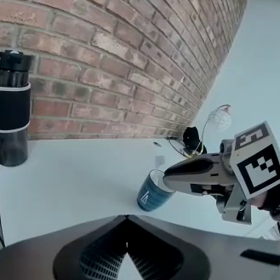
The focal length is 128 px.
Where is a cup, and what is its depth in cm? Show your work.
Position in the image: (150, 194)
Edges: (143, 182), (165, 203)
Size in pixels = √((165 - 143)² + (203 - 182)²) = 30 px
Real size ≈ 7.2 cm
Distance from the camera = focal length · real size / size in pixels = 128 · 7.2 / 30 = 30.7 cm
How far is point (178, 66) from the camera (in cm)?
55.2
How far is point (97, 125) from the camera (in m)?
0.499
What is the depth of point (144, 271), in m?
0.072
